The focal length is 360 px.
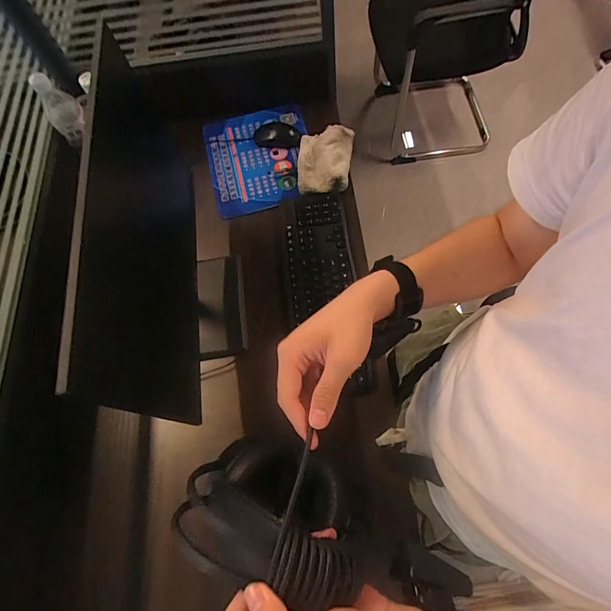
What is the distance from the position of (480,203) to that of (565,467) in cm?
185.5

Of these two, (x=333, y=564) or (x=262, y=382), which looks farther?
(x=262, y=382)

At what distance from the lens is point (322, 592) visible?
25.2cm

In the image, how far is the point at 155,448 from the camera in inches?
24.52

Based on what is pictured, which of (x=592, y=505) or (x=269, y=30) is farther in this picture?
(x=269, y=30)

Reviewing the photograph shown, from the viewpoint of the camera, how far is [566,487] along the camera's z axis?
206mm

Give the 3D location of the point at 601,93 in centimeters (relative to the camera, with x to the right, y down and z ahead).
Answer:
(20.1, -14.3, 24.2)

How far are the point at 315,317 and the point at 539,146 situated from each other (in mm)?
239

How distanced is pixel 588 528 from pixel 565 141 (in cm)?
26.6

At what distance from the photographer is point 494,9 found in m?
1.151

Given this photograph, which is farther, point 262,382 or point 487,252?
point 262,382

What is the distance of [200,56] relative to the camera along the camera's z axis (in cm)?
83.0

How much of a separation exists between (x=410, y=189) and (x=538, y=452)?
5.475 feet

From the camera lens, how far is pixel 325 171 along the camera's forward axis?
0.807m

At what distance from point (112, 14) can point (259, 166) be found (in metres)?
0.405

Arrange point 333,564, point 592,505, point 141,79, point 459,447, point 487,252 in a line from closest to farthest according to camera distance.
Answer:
1. point 592,505
2. point 333,564
3. point 459,447
4. point 487,252
5. point 141,79

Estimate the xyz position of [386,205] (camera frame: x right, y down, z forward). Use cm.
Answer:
(38.9, -47.0, 173.4)

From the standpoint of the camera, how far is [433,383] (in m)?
0.399

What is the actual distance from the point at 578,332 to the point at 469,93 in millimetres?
2010

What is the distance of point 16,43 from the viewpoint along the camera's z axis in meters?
0.753

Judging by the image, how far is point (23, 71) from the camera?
2.574ft

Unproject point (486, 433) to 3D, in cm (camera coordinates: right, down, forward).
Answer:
(15.2, 10.8, 29.0)

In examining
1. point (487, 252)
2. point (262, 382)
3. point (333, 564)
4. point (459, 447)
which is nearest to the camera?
point (333, 564)
